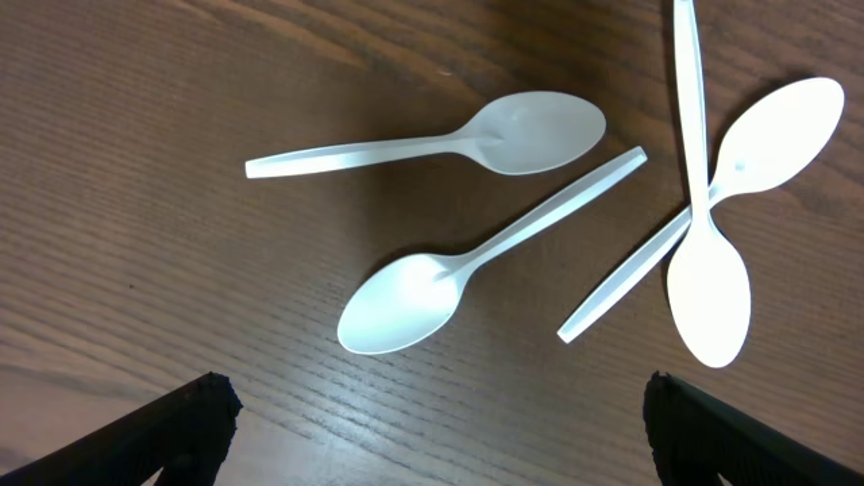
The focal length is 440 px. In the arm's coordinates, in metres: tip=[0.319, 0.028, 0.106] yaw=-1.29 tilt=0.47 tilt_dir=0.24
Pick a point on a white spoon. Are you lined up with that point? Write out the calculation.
White spoon: pixel (775, 139)
Going straight down, the gripper lands at: (427, 319)
Error right in the image ≈ 0.162 m
Error up in the image ≈ 0.085 m
Image right, in the arm's axes = (cos(yaw), sin(yaw)) = (cos(-1.29), sin(-1.29)) = (0.277, -0.961)
Image up, in the arm's axes = (-sin(yaw), cos(yaw)) = (0.961, 0.277)
Move = error right · image right + error up · image up = 0.162 · (0.277, -0.961) + 0.085 · (0.961, 0.277) = (0.127, -0.132) m
Target = tip + move = (0.319, 0.028) + (0.127, -0.132) = (0.446, -0.104) m
Distance to move = √(0.127² + (-0.132)²) = 0.183 m
Lined up (within 0.02 m)? 0.183 ≥ 0.02, so no
